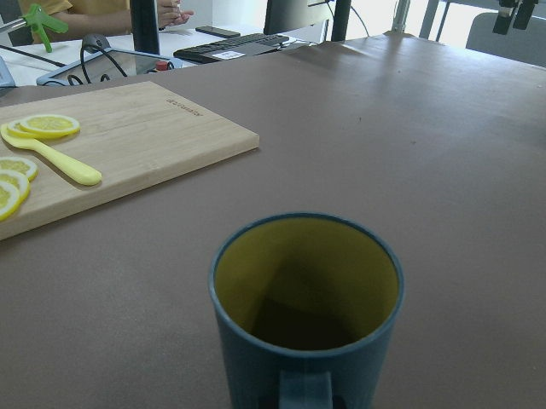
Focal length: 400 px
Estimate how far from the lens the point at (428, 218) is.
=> 15.5 inches
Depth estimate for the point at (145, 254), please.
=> 12.3 inches
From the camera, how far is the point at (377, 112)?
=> 25.2 inches
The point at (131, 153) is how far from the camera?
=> 16.1 inches
